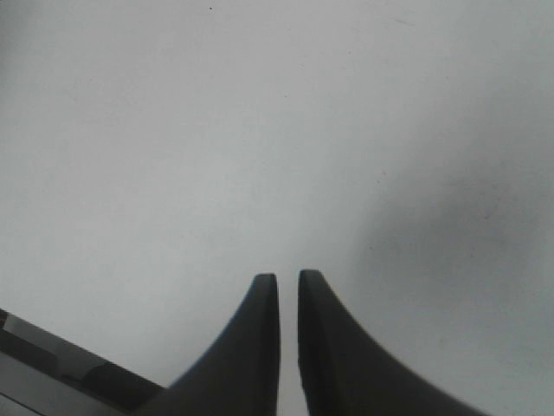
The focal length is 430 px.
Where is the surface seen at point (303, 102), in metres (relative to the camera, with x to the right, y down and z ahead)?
(0.015, -0.050, 0.245)

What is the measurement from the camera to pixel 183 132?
0.254 meters

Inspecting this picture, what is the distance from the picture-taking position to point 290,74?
247 millimetres

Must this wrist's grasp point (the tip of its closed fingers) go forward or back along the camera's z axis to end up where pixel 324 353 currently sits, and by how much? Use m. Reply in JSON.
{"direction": "back", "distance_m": 0.040}

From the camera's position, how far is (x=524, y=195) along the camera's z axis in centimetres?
23.3

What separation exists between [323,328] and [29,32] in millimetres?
275

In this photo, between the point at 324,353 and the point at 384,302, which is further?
the point at 384,302

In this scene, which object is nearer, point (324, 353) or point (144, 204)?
point (324, 353)

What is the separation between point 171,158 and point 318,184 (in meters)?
0.088

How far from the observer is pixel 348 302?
9.55 inches

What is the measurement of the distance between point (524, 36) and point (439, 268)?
0.133m

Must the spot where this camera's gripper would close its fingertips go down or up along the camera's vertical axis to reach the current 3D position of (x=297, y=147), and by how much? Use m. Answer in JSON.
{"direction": "up", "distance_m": 0.056}

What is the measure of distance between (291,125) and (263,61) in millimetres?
40

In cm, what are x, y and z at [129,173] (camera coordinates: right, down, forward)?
(-8.9, -1.0, 25.9)

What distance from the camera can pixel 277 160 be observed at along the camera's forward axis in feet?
0.809

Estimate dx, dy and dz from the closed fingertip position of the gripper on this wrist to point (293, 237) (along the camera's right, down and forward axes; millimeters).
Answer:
(9, -5, 124)

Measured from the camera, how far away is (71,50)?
266 millimetres

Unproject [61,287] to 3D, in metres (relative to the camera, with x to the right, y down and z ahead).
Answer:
(-0.130, 0.058, 0.263)

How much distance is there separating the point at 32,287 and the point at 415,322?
226mm

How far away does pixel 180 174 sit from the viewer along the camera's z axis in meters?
0.254

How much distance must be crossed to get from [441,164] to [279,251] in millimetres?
102

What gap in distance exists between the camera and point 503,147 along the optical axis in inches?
9.23

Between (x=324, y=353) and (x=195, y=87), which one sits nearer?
(x=324, y=353)

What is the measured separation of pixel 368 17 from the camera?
9.57 inches

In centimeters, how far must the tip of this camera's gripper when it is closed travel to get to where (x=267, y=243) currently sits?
12.6
